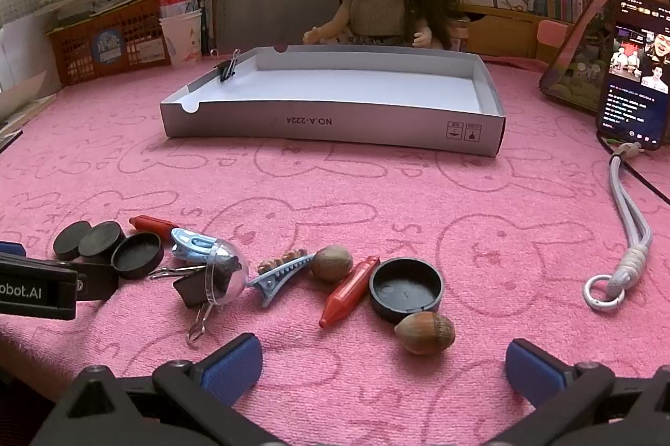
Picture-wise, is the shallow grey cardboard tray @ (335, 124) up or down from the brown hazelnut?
up
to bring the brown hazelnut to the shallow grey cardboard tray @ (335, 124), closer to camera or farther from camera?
farther
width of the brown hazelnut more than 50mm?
no
